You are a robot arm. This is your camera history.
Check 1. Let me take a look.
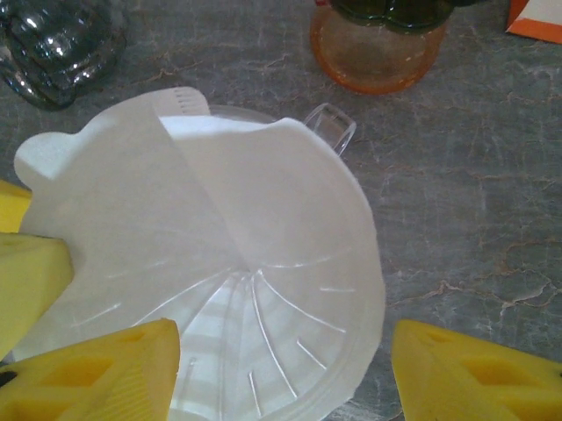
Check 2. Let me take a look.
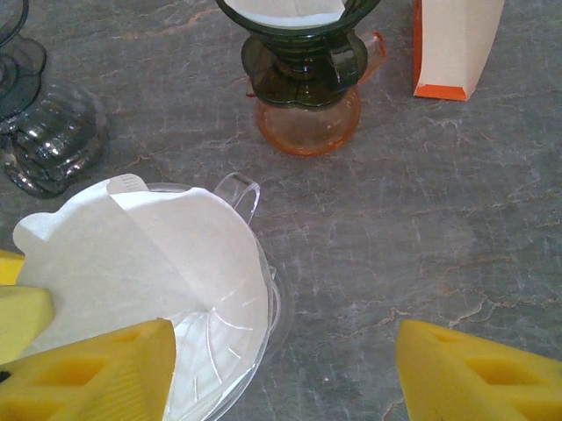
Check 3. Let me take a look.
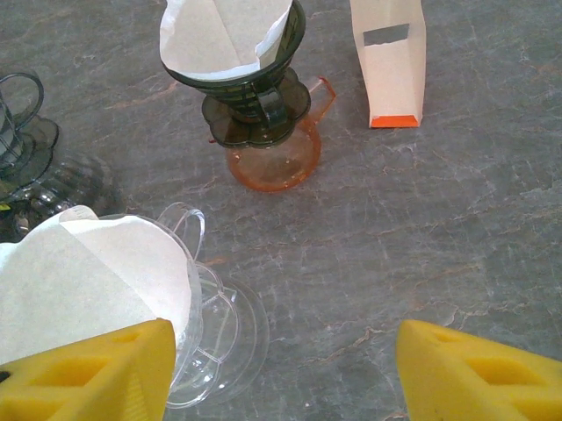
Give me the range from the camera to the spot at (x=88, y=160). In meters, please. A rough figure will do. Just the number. 0.40
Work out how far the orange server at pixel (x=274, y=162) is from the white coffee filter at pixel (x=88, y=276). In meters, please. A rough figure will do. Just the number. 0.23
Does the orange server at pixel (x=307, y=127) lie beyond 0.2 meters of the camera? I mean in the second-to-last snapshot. yes
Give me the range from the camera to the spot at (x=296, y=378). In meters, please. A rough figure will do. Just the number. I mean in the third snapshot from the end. 0.11
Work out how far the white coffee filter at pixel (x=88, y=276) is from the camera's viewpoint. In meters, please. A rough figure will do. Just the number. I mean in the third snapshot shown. 0.18
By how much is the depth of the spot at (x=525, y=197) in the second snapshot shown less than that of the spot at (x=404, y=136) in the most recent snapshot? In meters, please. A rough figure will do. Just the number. 0.06
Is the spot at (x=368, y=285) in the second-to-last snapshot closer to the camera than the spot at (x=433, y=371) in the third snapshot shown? no
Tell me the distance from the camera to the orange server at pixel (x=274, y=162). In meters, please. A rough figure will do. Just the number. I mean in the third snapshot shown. 0.37
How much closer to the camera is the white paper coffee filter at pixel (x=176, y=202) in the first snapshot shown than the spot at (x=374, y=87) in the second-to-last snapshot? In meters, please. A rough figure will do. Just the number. 0.24
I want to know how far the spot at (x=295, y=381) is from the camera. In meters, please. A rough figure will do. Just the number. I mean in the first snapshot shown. 0.11
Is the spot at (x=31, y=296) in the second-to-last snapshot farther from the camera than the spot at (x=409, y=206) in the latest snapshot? no
